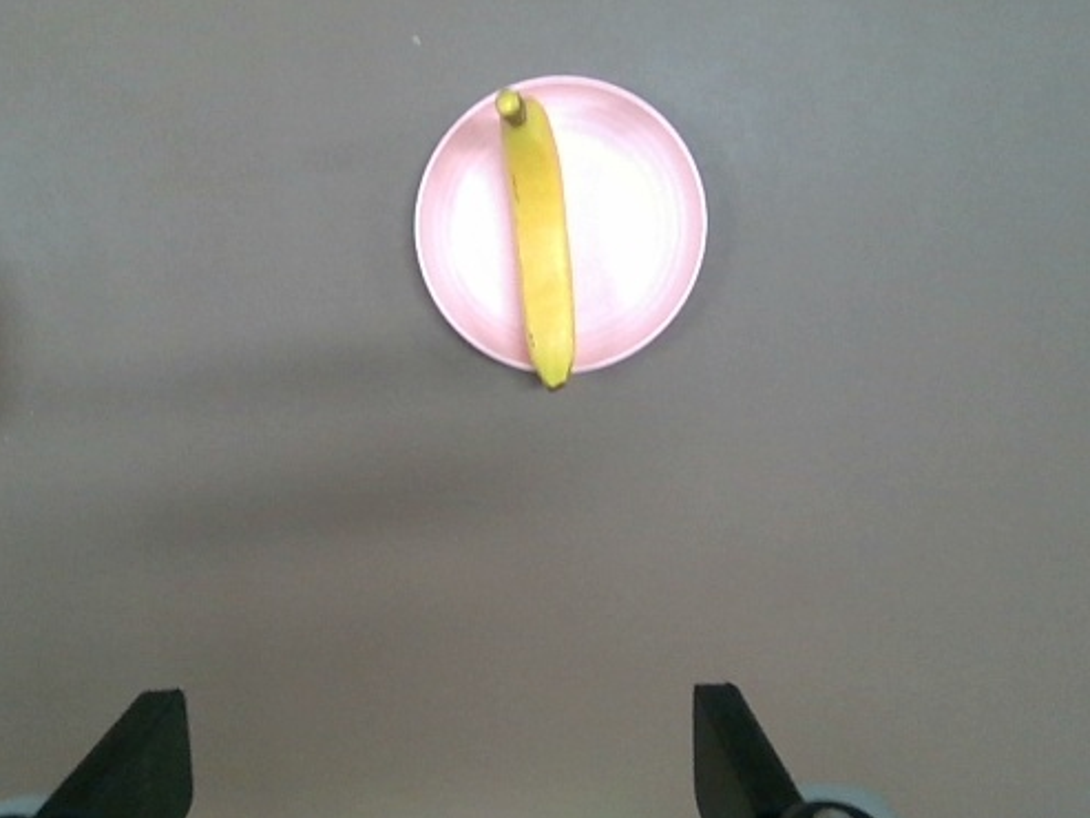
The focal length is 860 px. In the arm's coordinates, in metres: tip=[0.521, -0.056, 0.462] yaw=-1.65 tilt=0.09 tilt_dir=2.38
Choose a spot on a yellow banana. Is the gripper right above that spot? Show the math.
Yellow banana: at (538, 239)
Spot straight below the gripper: (512, 355)
Error right in the picture: about 0.019 m
Error up in the picture: about 0.081 m
Picture right, in the arm's axes = (cos(yaw), sin(yaw)) = (cos(-1.65), sin(-1.65)) = (-0.079, -0.997)
Picture up, in the arm's axes = (-sin(yaw), cos(yaw)) = (0.997, -0.079)
Move = error right * picture right + error up * picture up = 0.019 * (-0.079, -0.997) + 0.081 * (0.997, -0.079) = (0.079, -0.025) m
Goal = tip + move = (0.521, -0.056) + (0.079, -0.025) = (0.600, -0.081) m
Length of the move = sqrt(0.079^2 + (-0.025)^2) = 0.083 m
Lined up (within 0.02 m)? 0.083 >= 0.02, so no
